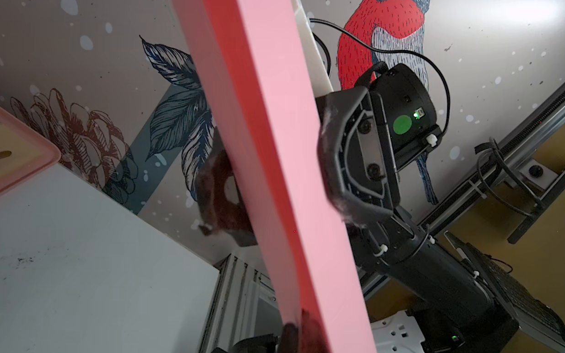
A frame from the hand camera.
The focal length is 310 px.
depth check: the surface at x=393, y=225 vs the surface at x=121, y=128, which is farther the surface at x=121, y=128
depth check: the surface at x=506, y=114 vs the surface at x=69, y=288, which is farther the surface at x=506, y=114
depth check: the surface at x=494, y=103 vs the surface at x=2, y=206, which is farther the surface at x=494, y=103
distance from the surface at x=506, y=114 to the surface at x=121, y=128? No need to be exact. about 768mm
